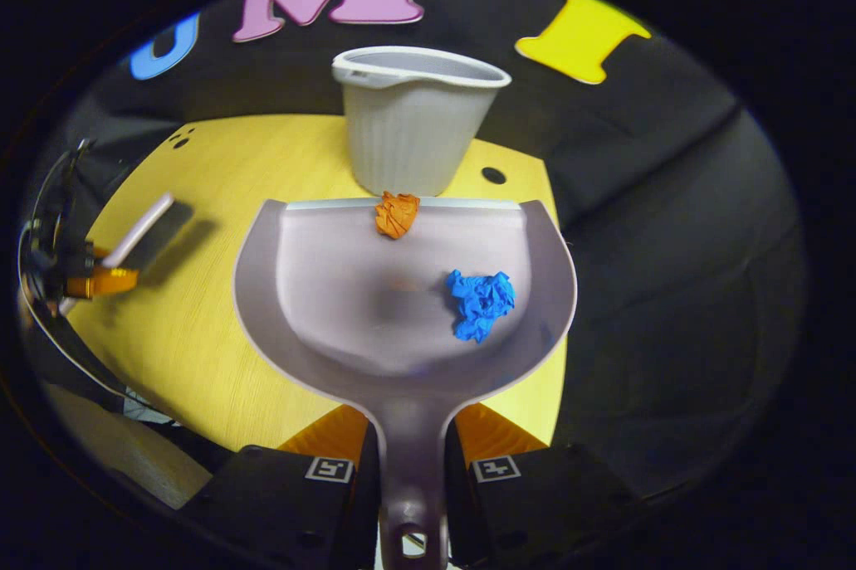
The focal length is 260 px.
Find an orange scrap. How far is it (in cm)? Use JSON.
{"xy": [395, 211], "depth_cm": 16.6}
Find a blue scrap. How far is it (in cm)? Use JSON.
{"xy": [484, 293], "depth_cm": 15.5}
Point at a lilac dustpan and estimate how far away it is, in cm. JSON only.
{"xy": [339, 293], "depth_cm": 16.2}
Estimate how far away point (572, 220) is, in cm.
63.0
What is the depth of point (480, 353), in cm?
14.8
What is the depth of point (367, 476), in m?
0.064
